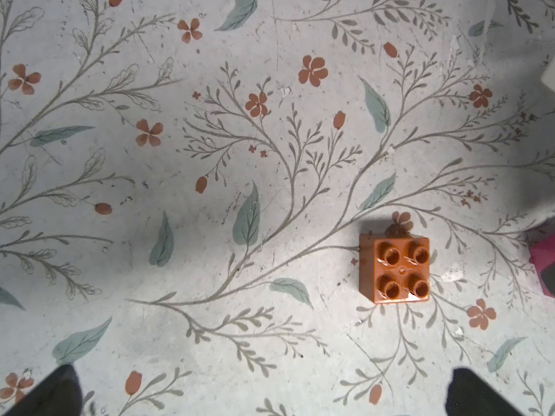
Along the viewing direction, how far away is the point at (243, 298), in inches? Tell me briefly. I'd say 7.6 in.
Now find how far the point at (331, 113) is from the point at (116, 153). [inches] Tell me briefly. I get 4.5 in.
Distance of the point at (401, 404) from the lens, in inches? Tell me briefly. Somewhere near 8.4 in.
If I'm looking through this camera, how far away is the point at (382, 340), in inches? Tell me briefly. Depth: 8.2 in.
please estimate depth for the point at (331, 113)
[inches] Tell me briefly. 7.7 in.
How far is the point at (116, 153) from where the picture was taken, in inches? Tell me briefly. Close to 7.0 in.
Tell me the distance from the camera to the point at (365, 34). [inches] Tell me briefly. It's about 7.7 in away.
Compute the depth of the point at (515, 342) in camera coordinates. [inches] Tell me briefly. 8.8 in from the camera.
